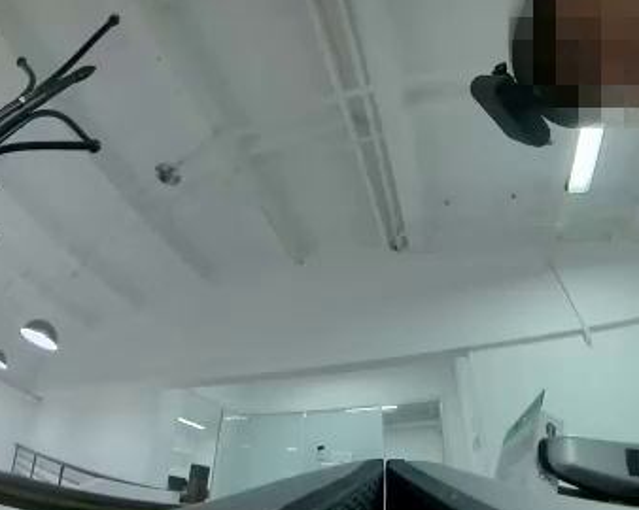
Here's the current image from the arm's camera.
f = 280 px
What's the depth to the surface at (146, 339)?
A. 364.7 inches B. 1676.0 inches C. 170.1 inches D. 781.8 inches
C. 170.1 inches
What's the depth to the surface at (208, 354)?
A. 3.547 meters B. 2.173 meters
A. 3.547 meters
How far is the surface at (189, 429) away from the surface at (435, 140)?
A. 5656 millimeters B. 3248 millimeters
A. 5656 millimeters
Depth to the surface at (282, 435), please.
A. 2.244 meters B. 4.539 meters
B. 4.539 meters
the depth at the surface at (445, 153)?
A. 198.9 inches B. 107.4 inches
B. 107.4 inches
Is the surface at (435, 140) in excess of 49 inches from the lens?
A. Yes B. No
A. Yes
